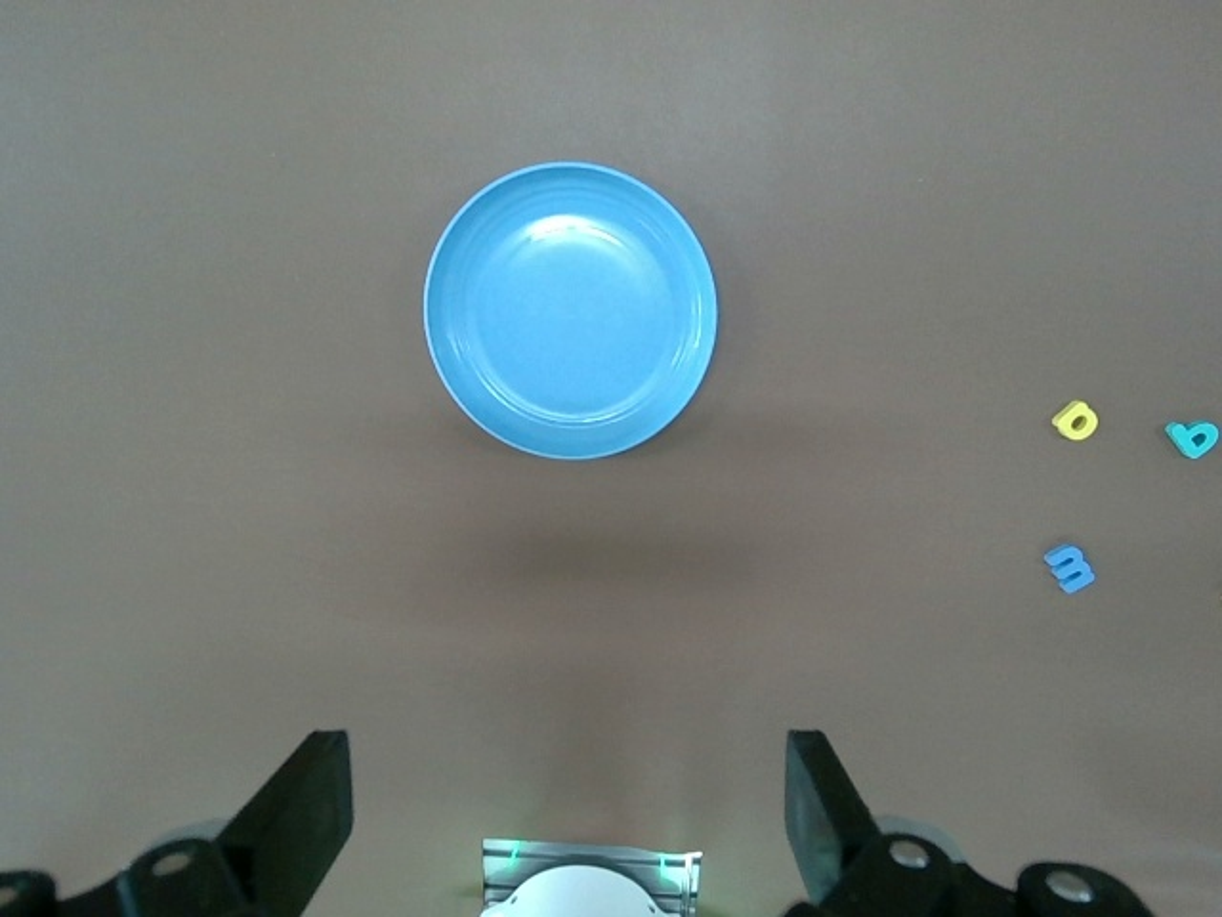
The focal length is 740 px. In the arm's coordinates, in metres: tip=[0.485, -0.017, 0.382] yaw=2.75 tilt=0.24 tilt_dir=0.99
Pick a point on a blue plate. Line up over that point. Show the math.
Blue plate: pixel (569, 297)
Where the gripper would land: (625, 386)
Gap right in the picture ≈ -0.038 m
Gap up in the picture ≈ 0.062 m
Picture right, in the arm's axes = (cos(yaw), sin(yaw)) = (cos(2.75), sin(2.75)) = (-0.924, 0.382)
Picture up, in the arm's axes = (-sin(yaw), cos(yaw)) = (-0.382, -0.924)
Move = gap right × picture right + gap up × picture up = -0.038 × (-0.924, 0.382) + 0.062 × (-0.382, -0.924) = (0.011, -0.072) m
New position = tip + move = (0.485, -0.017) + (0.011, -0.072) = (0.496, -0.089) m
Length of the move = √(0.011² + (-0.072)²) = 0.073 m
Lined up before moving (within 0.02 m)? 0.073 ≥ 0.02, so no
